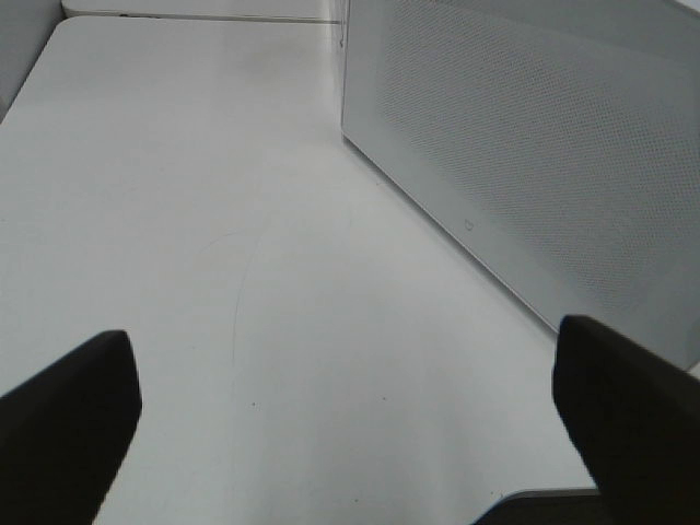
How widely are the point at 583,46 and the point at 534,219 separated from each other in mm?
120

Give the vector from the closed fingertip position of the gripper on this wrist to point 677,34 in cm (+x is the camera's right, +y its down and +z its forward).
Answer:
(14.8, -12.3, 12.3)

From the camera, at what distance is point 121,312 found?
0.42 m

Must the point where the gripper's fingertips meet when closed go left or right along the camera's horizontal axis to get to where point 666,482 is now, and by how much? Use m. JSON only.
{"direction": "right", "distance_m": 0.050}

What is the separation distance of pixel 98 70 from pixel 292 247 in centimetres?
35.3

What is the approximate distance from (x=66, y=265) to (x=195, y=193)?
12.3cm

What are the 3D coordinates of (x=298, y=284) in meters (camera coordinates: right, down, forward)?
(-0.040, 0.038, 0.438)

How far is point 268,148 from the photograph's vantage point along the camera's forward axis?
0.55m

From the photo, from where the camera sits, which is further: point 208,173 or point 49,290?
point 208,173

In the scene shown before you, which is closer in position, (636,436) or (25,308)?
(636,436)

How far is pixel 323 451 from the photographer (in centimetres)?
35.3

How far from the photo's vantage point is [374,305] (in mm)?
427

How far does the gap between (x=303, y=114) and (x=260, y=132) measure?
54mm

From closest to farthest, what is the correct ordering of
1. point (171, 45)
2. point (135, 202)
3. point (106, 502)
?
point (106, 502)
point (135, 202)
point (171, 45)

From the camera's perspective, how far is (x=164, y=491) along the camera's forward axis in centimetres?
33.5

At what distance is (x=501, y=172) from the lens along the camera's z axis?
0.38 m

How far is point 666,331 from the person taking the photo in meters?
0.32

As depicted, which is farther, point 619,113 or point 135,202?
point 135,202

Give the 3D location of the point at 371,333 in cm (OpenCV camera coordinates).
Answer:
(1.8, 7.2, 41.1)

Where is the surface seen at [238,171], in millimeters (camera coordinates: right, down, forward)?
(-106, -65, 523)

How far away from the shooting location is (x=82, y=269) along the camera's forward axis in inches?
17.42

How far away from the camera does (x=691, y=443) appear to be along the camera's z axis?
7.9cm

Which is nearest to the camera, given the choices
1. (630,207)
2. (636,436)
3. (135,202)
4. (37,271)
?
(636,436)

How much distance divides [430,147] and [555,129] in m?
0.12

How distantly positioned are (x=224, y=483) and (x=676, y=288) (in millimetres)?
289

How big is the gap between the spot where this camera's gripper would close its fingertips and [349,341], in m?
0.29

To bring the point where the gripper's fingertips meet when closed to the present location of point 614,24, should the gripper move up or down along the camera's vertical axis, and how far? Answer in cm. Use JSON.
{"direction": "up", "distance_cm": 13.6}
